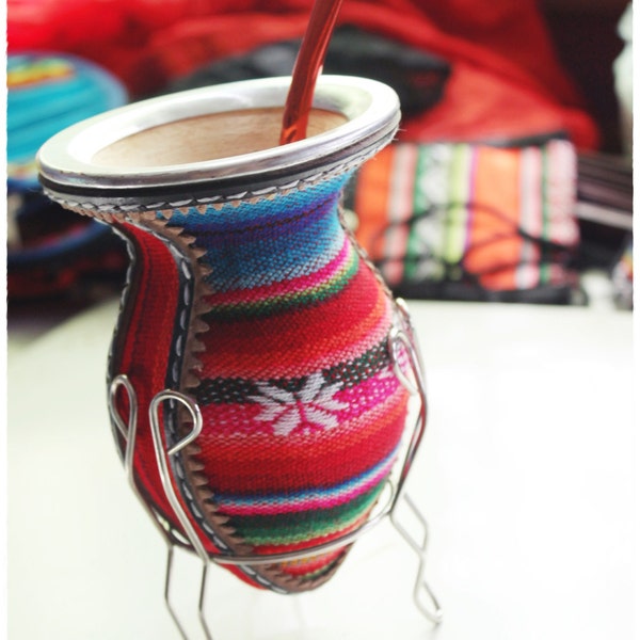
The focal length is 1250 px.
Which is more close to camera, point x=514, y=522 or the wire metal base? -> the wire metal base
dist point x=514, y=522 to the yerba mate drink located at x=244, y=315? -> 5.2 inches
Looking at this photo, what's the depth of the yerba mate drink? -> 10.5 inches
How far apart, point to point, are point x=260, y=373 and the wire metal base located at x=192, y=537? -> 1.7 inches
Is it point x=562, y=506 or point x=260, y=373 that's farther from the camera? -> point x=562, y=506
Let me know the depth of point x=470, y=469. -> 15.5 inches
Tell me the distance between point x=562, y=506 and point x=470, y=469. -> 1.4 inches
